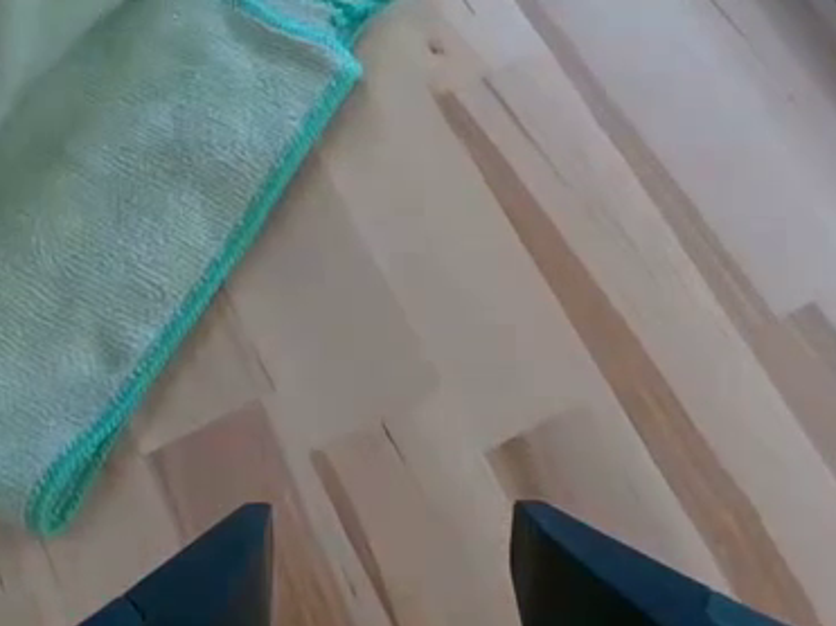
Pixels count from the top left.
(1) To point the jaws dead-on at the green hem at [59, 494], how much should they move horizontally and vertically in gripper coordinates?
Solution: 88mm to the left, then 42mm down
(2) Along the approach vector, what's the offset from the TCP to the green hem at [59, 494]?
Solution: approx. 94mm
